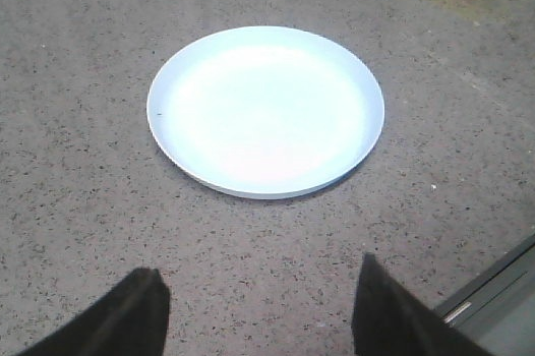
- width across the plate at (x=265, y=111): 0.182 metres.
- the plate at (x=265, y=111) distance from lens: 0.404 metres.
